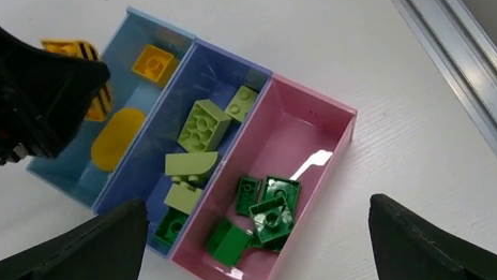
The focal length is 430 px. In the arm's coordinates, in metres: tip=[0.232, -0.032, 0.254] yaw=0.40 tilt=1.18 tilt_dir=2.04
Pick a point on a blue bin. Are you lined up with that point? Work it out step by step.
Blue bin: at (211, 77)
Spot straight below the gripper: (309, 250)
Gap right in the picture ≈ -0.086 m
Gap up in the picture ≈ 0.161 m
Picture right, in the arm's axes = (cos(yaw), sin(yaw)) = (cos(0.40), sin(0.40)) = (0.921, 0.389)
Picture up, in the arm's axes = (-sin(yaw), cos(yaw)) = (-0.389, 0.921)
Move = gap right × picture right + gap up × picture up = -0.086 × (0.921, 0.389) + 0.161 × (-0.389, 0.921) = (-0.142, 0.115) m
Goal = tip + move = (0.232, -0.032) + (-0.142, 0.115) = (0.090, 0.083) m
Distance to move = √((-0.142)² + 0.115²) = 0.183 m
Lined up (within 0.02 m)? 0.183 ≥ 0.02, so no
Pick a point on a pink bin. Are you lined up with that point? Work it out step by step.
Pink bin: at (302, 131)
Spot straight below the gripper: (309, 250)
Gap right in the picture ≈ -0.002 m
Gap up in the picture ≈ 0.107 m
Picture right, in the arm's axes = (cos(yaw), sin(yaw)) = (cos(0.40), sin(0.40)) = (0.921, 0.389)
Picture up, in the arm's axes = (-sin(yaw), cos(yaw)) = (-0.389, 0.921)
Move = gap right × picture right + gap up × picture up = -0.002 × (0.921, 0.389) + 0.107 × (-0.389, 0.921) = (-0.043, 0.098) m
Goal = tip + move = (0.232, -0.032) + (-0.043, 0.098) = (0.189, 0.066) m
Distance to move = √((-0.043)² + 0.098²) = 0.107 m
Lined up (within 0.02 m)? 0.107 ≥ 0.02, so no
